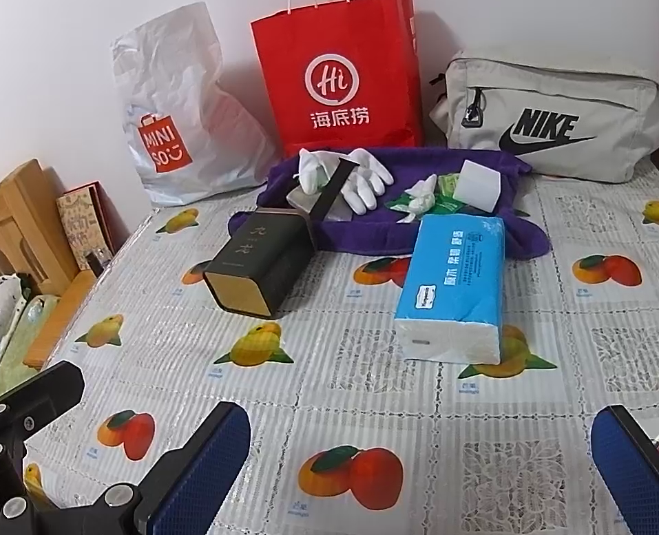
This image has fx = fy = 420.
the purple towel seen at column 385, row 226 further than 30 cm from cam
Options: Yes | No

Yes

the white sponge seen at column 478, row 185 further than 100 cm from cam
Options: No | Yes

No

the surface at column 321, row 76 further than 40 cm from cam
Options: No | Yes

Yes

